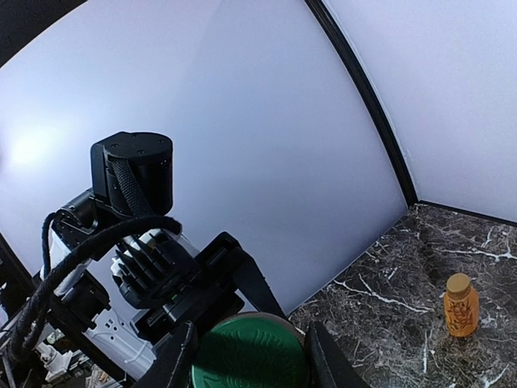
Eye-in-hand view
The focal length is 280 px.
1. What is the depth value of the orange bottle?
About 316 millimeters.
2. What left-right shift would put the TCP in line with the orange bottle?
315 millimeters to the right.
